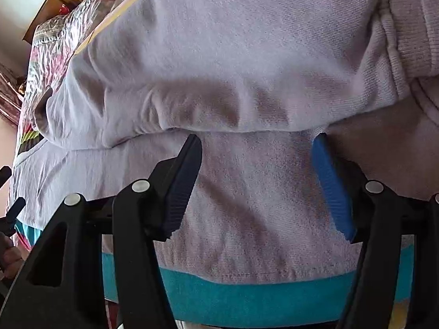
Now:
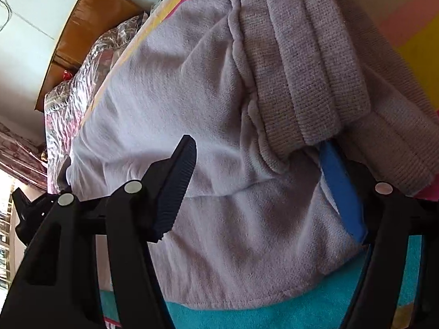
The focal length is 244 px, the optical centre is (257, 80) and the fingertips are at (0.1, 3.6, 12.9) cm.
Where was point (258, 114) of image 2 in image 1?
[394, 29]
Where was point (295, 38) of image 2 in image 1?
out of view
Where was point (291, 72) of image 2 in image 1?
out of view
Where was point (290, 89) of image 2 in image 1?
[424, 14]
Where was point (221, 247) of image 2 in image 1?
[293, 197]
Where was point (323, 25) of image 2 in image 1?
out of view
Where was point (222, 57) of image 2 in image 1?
out of view
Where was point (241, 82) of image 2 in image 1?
out of view
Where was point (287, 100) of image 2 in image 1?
[422, 23]
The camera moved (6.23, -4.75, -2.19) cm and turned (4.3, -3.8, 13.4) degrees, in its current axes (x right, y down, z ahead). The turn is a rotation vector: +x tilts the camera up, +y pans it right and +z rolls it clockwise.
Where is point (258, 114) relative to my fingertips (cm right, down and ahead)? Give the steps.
In image 1: (394, 29)
Lens distortion: too large to triangulate
Depth ≈ 11.5 cm
Right of the camera = (x − centre x) × depth / focal length = (258 − 257) × 11.5 / 244 = 0.0 cm
Down from the camera = (y − centre y) × depth / focal length = (114 − 80) × 11.5 / 244 = 1.6 cm
From the fingertips = (right, down, depth) − fingertips = (0.0, 1.6, 11.5) − (0.1, 3.6, 12.9) = (-0.1, -2.0, -1.4) cm
Would the fingertips close on that exact spot? no
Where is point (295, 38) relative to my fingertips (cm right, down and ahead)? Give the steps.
In image 1: out of view, so can't triangulate
Depth ≈ 11.6 cm
Right of the camera = (x − centre x) × depth / focal length = (295 − 257) × 11.6 / 244 = 1.8 cm
Down from the camera = (y − centre y) × depth / focal length = (38 − 80) × 11.6 / 244 = -2.0 cm
From the fingertips = (right, down, depth) − fingertips = (1.8, -2.0, 11.6) − (0.1, 3.6, 12.9) = (1.7, -5.6, -1.3) cm
Would the fingertips close on that exact spot? no
